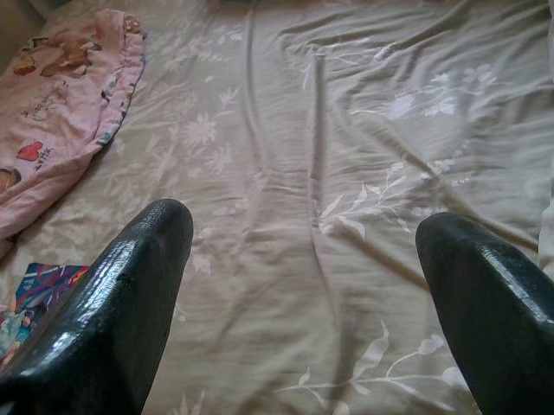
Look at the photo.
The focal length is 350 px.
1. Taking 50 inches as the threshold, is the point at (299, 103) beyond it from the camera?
No
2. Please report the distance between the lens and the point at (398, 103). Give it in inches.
22.3 inches
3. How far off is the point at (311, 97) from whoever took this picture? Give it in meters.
0.639 meters
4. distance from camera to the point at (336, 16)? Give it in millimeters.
738 millimeters
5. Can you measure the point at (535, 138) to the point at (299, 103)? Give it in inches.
14.6 inches
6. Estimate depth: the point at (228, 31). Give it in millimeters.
864 millimeters
